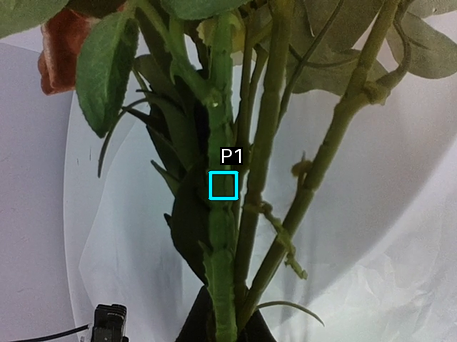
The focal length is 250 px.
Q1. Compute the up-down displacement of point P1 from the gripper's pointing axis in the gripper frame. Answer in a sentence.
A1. Nudge it 0.053 meters up.

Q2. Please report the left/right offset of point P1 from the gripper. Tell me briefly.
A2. Probably 0.002 meters to the left.

